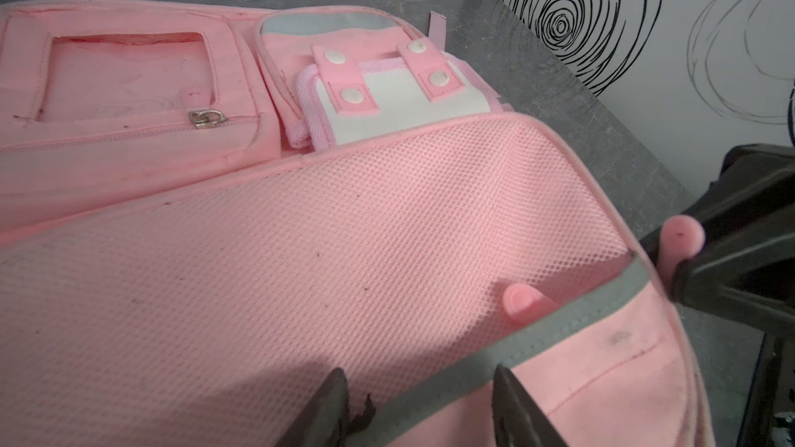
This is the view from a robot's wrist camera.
Relative to the gripper, the bag near <187, 305> is on the left.
Relative to the gripper's fingertips, the zip is positioned 13.3 centimeters left, 5.7 centimeters up and 7.3 centimeters forward.
The bag near <187, 305> lies ahead of the gripper tips, along the gripper axis, by 1.5 centimeters.
